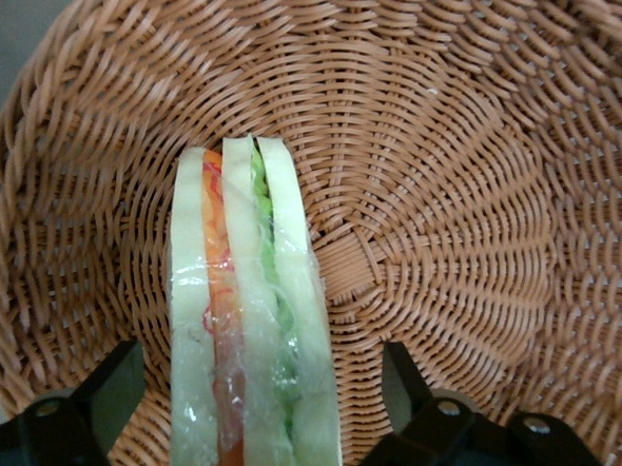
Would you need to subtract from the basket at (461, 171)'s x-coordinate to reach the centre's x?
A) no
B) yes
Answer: B
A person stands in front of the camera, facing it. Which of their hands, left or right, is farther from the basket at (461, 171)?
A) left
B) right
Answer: B
